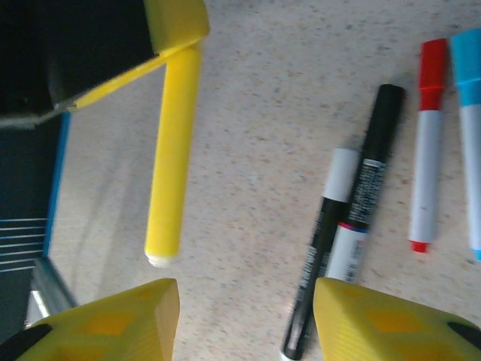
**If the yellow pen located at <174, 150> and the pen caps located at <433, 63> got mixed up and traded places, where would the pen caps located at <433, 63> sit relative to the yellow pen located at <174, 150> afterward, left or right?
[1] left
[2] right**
[1] left

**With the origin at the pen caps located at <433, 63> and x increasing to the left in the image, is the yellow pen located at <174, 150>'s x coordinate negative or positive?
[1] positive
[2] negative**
[1] positive

